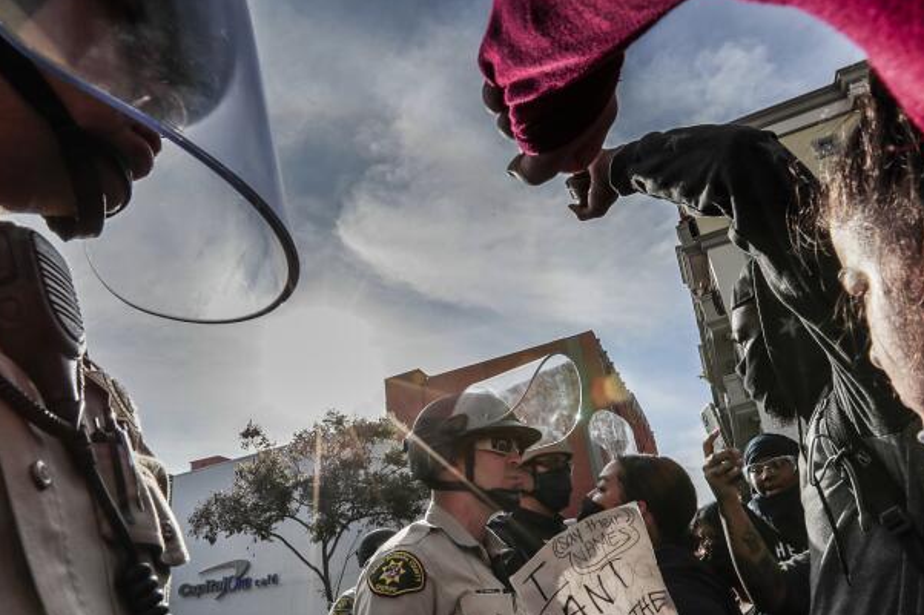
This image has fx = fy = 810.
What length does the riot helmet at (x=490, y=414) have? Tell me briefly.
My estimate is 0.37 m.
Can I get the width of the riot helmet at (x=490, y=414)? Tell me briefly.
Maybe 0.23 m.
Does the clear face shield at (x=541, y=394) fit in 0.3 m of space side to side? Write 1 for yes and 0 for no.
1
